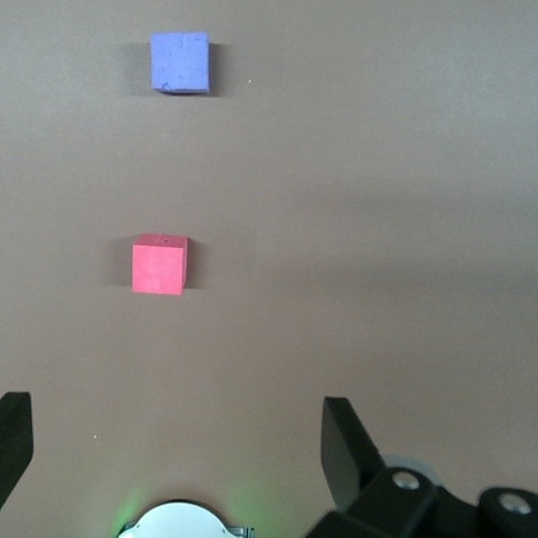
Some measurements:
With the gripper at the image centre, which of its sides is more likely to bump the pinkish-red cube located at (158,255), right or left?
left
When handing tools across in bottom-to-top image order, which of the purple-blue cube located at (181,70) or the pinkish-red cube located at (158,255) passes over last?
the purple-blue cube
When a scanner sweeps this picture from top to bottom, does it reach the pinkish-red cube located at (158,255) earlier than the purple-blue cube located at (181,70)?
no
